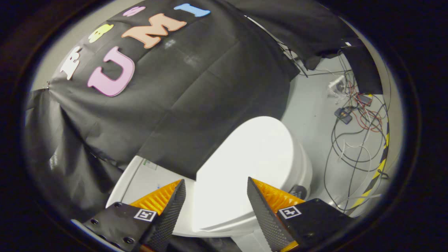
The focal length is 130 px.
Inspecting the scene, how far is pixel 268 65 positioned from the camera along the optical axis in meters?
0.77

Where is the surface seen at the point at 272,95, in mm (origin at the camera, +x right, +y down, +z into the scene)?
(327, -235, 808)

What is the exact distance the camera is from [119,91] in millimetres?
479

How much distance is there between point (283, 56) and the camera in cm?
87.0

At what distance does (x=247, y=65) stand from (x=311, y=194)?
85.1 centimetres

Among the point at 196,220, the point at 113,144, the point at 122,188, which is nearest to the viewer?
the point at 122,188

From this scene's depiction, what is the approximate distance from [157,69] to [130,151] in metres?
0.53

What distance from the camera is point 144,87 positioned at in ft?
1.74

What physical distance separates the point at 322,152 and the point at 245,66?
0.69 m

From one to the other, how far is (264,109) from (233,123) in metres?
0.24

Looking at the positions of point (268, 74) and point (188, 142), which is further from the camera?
point (268, 74)

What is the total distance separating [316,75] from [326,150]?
822 millimetres

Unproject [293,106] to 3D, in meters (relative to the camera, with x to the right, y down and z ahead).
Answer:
(0.532, -0.176, 0.880)

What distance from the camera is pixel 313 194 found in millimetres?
380

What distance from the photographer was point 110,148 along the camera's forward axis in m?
0.50

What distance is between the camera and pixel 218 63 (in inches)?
24.47

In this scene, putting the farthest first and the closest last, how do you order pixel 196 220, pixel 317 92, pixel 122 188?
pixel 317 92 > pixel 196 220 > pixel 122 188

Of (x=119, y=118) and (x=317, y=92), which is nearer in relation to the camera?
(x=119, y=118)

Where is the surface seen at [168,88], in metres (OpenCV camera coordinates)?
(-0.273, -0.217, 0.571)

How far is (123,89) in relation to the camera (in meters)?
0.48

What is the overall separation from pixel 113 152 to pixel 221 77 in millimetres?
783

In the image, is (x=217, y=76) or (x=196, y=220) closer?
(x=196, y=220)

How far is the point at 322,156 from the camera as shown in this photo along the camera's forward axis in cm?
47.6
